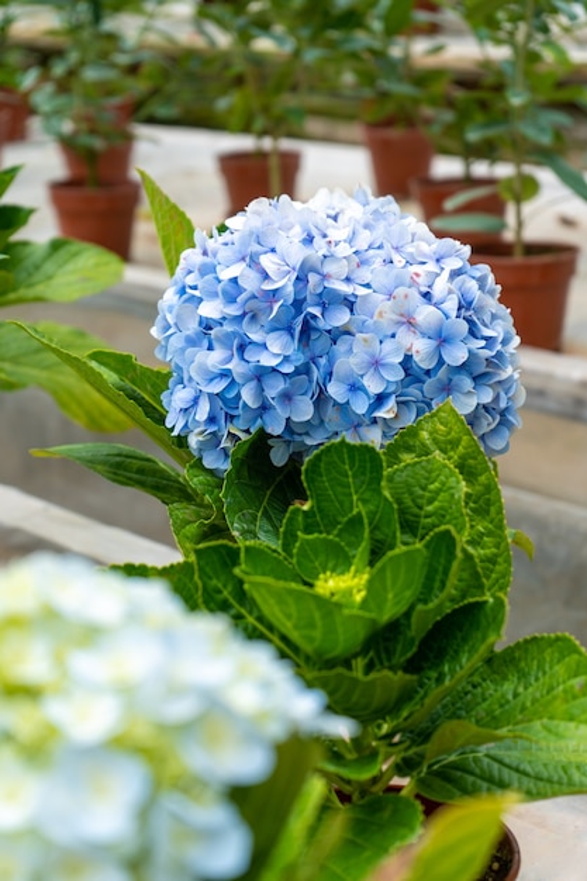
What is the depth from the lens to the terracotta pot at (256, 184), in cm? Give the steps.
Edges: (219, 167), (299, 167)
Physical span across the line of sight ≈ 19.8 cm
Span in the image = 299 - 219 = 80 px
Focal length ≈ 1330 px
Distance from the camera = focal length × physical span / span in the image = 1330 × 19.8 / 80 = 329.2 cm
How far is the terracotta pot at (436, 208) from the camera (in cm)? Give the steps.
Edges: (416, 200), (504, 200)
Physical span across the line of sight ≈ 19.6 cm
Span in the image = 504 - 416 = 88 px
Distance from the camera = focal length × physical span / span in the image = 1330 × 19.6 / 88 = 296.2 cm
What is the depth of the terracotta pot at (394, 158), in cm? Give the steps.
Edges: (398, 127), (398, 200)
Physical span across the line of sight ≈ 19.6 cm
Span in the image = 200 - 127 = 73 px
Distance from the camera = focal length × physical span / span in the image = 1330 × 19.6 / 73 = 357.1 cm
